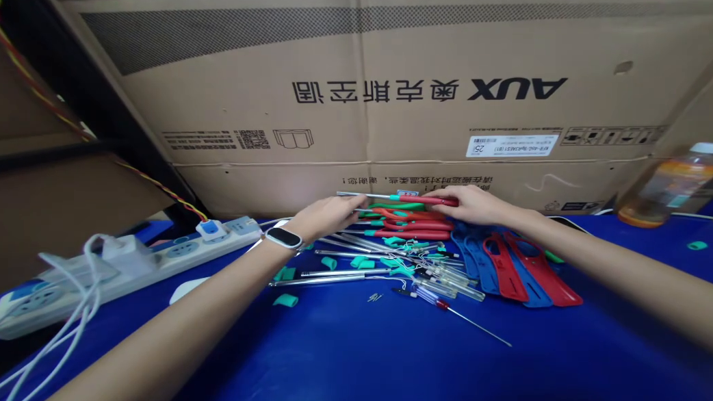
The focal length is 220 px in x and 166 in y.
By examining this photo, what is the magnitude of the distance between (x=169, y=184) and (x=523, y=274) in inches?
26.04

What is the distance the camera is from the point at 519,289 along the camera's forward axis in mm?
264

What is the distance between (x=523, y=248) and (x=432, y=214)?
0.168 metres

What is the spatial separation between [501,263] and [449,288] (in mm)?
91

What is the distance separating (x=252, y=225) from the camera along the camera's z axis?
44.8 cm

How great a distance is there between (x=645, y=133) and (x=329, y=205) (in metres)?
0.537

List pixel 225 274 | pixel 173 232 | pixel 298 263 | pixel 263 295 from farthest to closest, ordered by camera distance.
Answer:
pixel 173 232 → pixel 298 263 → pixel 263 295 → pixel 225 274

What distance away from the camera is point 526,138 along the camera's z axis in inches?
12.62

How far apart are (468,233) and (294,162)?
1.175 ft

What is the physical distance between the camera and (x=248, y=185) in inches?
18.02

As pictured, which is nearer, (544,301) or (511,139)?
(544,301)

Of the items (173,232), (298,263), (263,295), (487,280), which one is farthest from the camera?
(173,232)

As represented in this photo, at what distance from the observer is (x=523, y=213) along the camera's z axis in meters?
0.259

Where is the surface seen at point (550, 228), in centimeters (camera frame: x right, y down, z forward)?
(22.7, 4.3, 23.0)

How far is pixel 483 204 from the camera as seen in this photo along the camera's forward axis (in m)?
0.292

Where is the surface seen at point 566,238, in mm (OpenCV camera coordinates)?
(233, 57, 216)

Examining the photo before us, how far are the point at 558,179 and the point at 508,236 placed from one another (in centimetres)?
18.7

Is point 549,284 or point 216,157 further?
point 216,157

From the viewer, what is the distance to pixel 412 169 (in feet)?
1.284

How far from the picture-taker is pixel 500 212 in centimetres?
27.4

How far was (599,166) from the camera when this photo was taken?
344 mm

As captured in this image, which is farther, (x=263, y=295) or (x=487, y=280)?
(x=263, y=295)

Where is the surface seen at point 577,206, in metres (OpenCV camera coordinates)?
(0.482, 0.019, 0.417)
